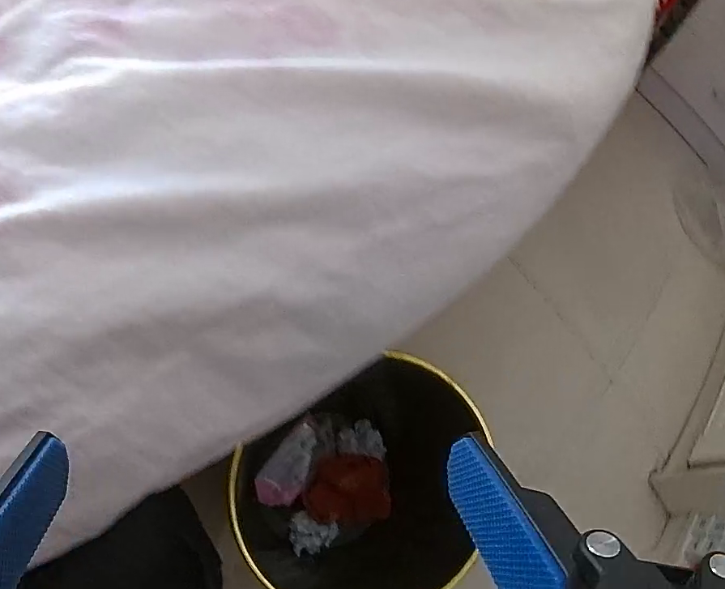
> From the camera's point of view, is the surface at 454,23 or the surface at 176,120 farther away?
The surface at 454,23.
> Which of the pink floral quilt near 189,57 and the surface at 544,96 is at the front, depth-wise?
The pink floral quilt near 189,57.
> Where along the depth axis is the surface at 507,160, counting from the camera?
275 mm.
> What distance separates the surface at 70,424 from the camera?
162 mm.
